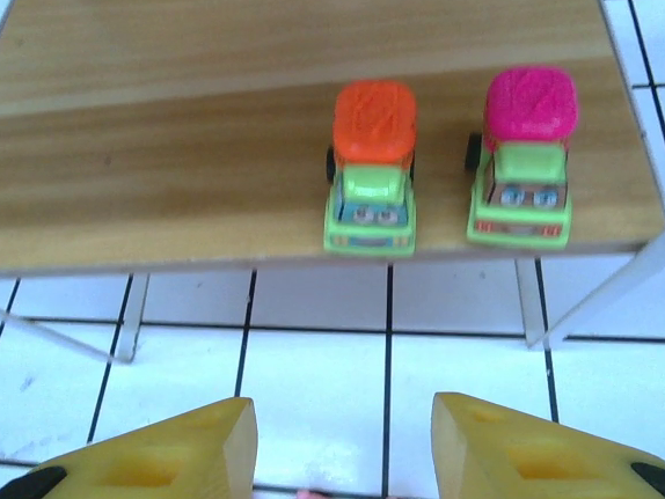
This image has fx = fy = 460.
### What's the distance to point (576,384) from the camera position, in inches? Just the number.
10.9

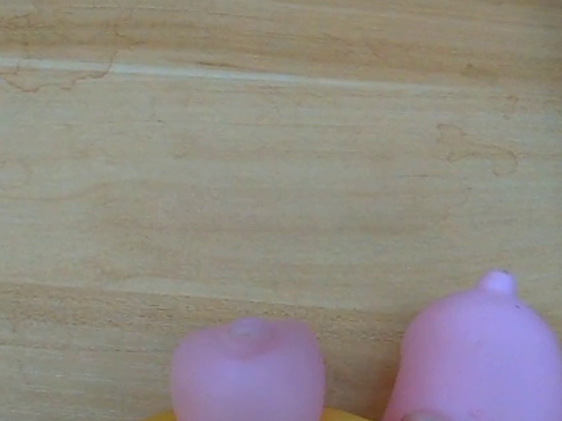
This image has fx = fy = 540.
### What's the distance to the shelf seen at (138,154) from the camera position, in inches? Just the number.
5.5

